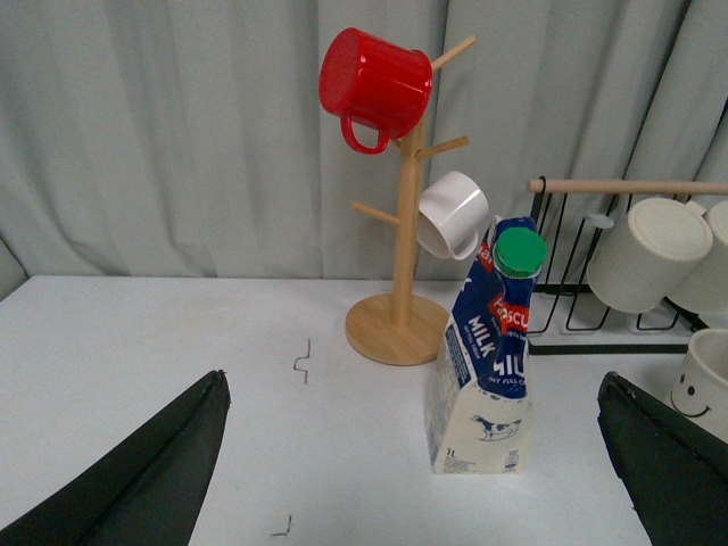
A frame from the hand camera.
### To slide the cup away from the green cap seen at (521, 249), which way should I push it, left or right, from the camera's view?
left

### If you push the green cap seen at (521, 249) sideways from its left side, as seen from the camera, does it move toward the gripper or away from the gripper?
away from the gripper

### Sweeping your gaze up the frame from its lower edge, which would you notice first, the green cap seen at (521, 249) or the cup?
the green cap

